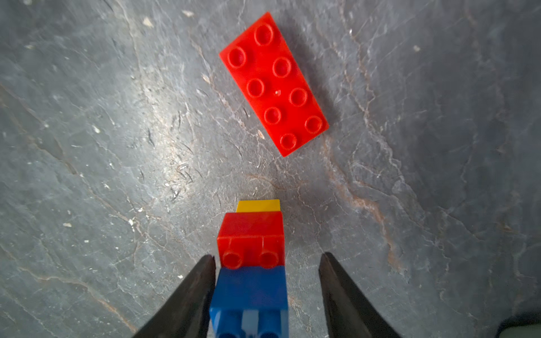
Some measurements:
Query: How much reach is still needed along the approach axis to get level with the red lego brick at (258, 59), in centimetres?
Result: 5 centimetres
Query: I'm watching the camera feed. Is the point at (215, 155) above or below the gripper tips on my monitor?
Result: above
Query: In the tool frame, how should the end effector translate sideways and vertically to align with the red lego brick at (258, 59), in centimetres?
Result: 1 centimetre left, 9 centimetres up
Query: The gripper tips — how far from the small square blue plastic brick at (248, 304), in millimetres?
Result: 21 millimetres
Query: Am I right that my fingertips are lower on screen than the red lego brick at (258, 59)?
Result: yes
